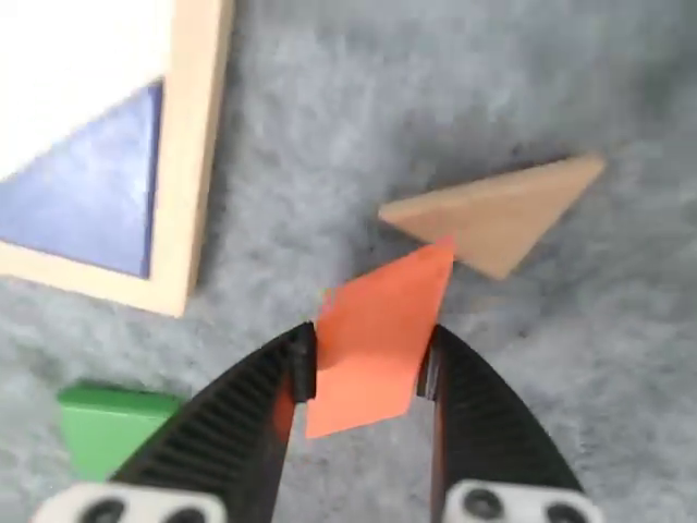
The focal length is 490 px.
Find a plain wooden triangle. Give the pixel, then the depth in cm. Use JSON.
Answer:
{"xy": [497, 214], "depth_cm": 11.3}

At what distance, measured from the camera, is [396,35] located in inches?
4.03

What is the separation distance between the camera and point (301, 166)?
0.118 metres

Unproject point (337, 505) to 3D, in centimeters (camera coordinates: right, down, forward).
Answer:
(-0.8, 8.8, 18.0)

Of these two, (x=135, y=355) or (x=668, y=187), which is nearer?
(x=668, y=187)

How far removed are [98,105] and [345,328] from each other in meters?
0.075

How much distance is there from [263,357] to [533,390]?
0.086 metres

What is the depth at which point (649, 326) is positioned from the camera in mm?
136

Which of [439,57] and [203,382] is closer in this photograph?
[439,57]

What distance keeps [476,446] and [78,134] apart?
10.4 centimetres

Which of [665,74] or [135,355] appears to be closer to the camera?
[665,74]

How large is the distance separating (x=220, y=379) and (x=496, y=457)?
0.184ft

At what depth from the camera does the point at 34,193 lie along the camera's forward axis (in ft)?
0.380

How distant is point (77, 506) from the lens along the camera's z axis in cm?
6.9

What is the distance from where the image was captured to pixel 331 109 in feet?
0.365

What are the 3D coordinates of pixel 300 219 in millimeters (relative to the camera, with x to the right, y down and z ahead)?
(-15, -11, 125)

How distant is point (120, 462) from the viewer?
161 mm

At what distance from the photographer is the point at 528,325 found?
138 millimetres
